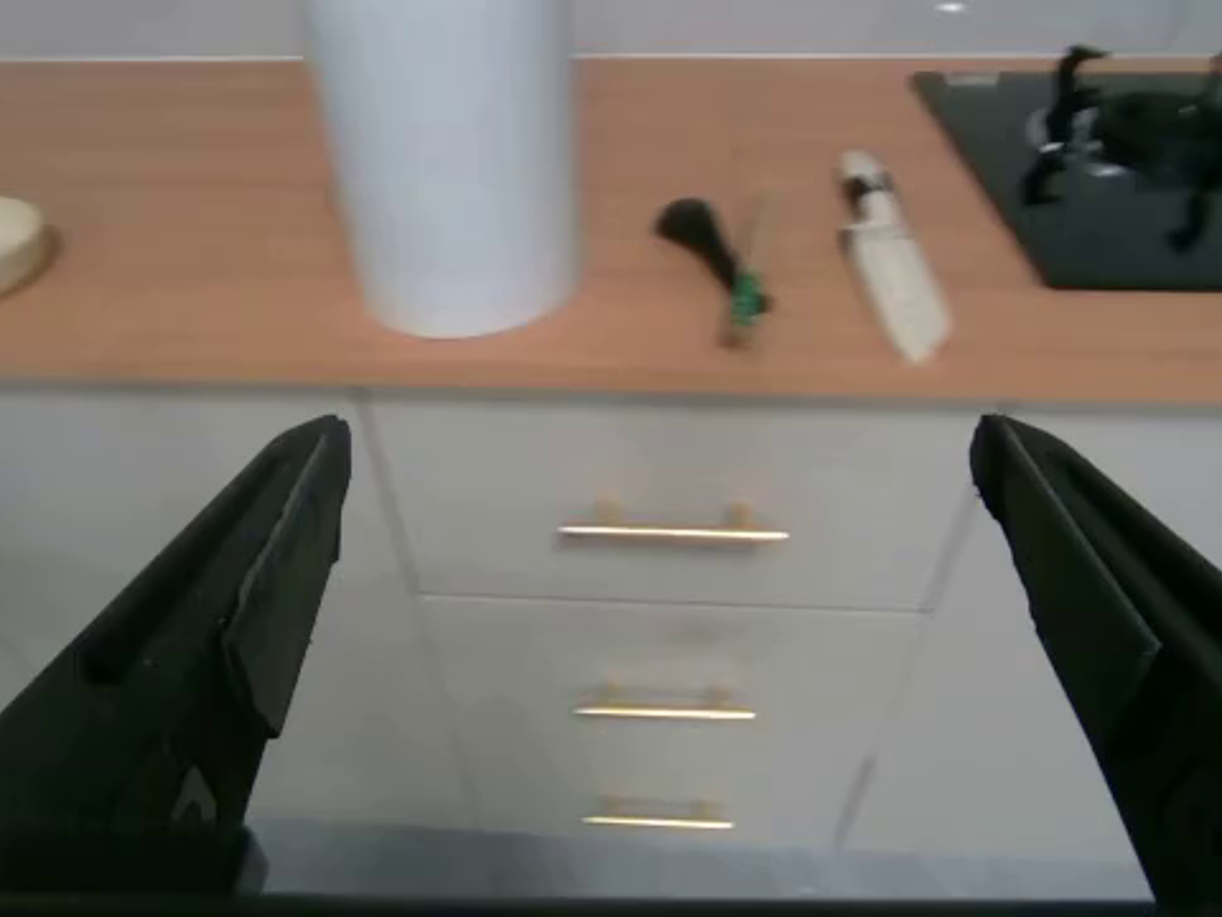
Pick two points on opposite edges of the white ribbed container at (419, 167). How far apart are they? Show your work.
Physical size ≈ 12.2 cm
Edge pixels: (337, 171), (573, 160)
Apparent size = √((573 - 337)² + (171 - 160)²) = 236 px
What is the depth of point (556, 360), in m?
0.443
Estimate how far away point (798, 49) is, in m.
0.810
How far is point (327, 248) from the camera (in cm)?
53.3
